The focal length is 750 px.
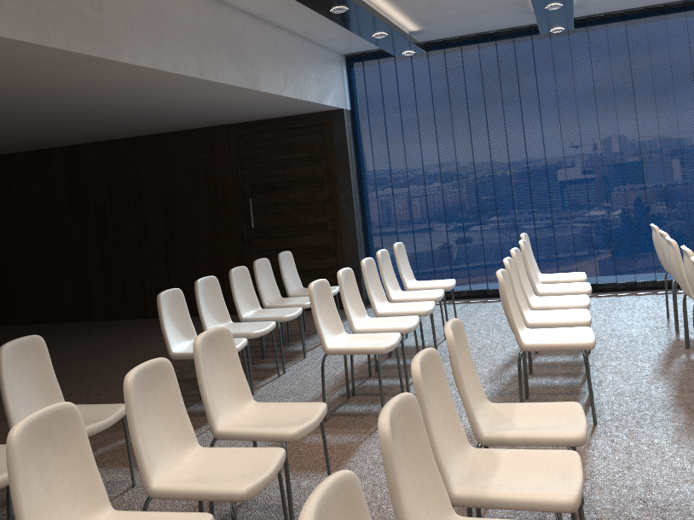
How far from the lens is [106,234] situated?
10.2m

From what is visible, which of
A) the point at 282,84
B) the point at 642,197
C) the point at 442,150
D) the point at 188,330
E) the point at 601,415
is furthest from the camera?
the point at 442,150

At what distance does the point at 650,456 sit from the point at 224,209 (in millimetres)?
6616

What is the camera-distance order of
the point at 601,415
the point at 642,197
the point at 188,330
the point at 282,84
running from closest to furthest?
the point at 601,415 → the point at 188,330 → the point at 282,84 → the point at 642,197

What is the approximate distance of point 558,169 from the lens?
8.63 m

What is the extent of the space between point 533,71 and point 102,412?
20.9 ft

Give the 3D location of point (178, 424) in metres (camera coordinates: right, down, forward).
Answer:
(-0.73, 0.70, 3.36)

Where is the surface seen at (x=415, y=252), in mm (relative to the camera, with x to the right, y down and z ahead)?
(836, -98, 9228)

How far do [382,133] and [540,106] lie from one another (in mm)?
1920

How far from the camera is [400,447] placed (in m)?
2.36

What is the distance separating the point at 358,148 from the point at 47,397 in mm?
5730

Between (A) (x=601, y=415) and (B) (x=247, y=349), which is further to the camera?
(B) (x=247, y=349)

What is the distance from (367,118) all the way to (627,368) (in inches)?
185

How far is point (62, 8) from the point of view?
157 inches

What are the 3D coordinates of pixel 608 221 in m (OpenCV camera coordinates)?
(2.96, -0.45, 8.57)

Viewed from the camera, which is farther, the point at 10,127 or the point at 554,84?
the point at 554,84

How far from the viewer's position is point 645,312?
7.49m

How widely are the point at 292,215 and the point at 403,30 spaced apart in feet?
9.26

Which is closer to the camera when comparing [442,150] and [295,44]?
[295,44]

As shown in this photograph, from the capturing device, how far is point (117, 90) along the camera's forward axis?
5.69 meters

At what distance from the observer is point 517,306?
5075 millimetres

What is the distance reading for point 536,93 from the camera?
28.2ft

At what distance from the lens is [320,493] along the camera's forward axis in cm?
173
